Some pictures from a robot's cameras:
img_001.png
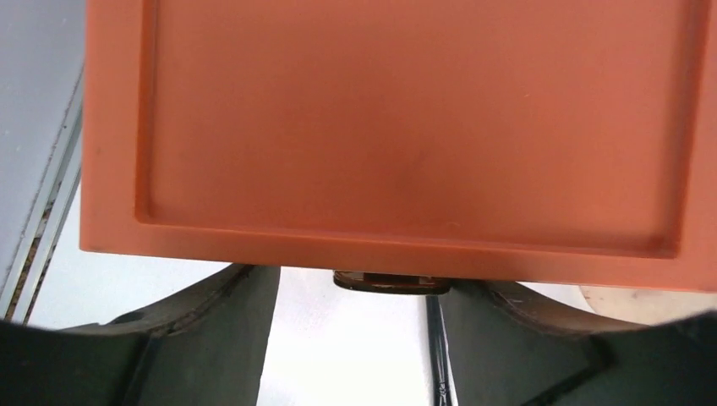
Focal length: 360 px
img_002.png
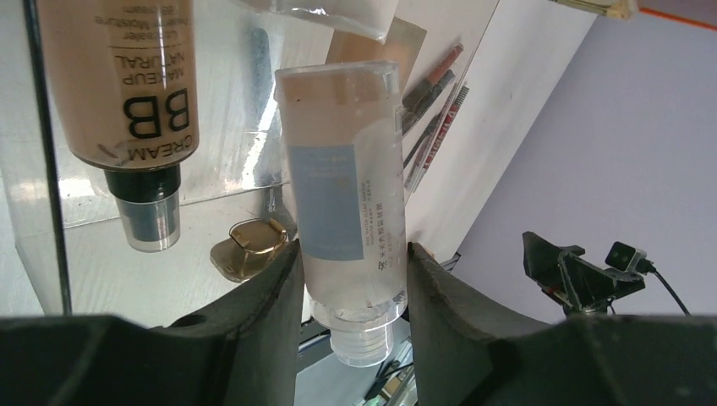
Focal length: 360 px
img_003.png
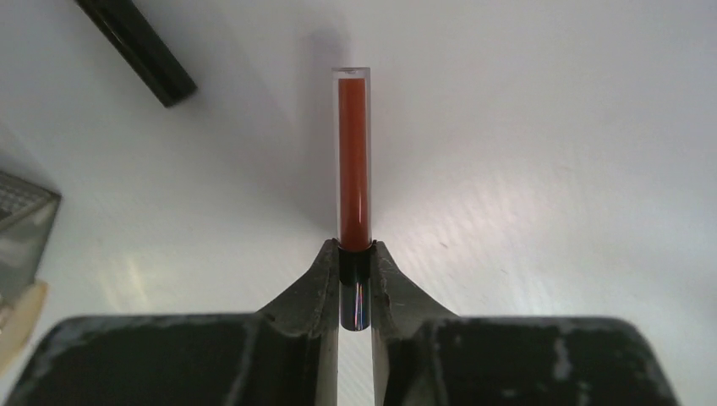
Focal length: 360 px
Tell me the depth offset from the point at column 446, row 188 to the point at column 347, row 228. about -0.020 m
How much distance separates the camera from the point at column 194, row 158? about 0.139 m
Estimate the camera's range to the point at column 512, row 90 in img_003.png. about 0.140 m
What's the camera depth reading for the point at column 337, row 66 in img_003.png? about 0.131 m
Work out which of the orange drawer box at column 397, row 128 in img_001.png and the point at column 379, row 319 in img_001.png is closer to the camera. the orange drawer box at column 397, row 128 in img_001.png
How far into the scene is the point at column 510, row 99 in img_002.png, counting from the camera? about 0.662 m
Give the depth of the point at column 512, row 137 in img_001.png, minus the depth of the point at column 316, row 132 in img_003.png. -0.053 m
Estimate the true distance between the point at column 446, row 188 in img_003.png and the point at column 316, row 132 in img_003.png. about 0.059 m
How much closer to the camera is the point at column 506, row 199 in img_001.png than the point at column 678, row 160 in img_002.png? 0.675 m
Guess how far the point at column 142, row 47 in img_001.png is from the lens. about 0.083 m
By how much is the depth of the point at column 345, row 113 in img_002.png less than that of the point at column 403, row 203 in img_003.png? 0.046 m
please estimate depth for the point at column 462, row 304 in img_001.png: about 0.107 m
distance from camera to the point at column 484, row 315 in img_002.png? about 0.074 m
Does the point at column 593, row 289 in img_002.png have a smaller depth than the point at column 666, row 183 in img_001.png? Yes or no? no
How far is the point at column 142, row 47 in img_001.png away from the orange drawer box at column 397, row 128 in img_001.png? about 0.062 m
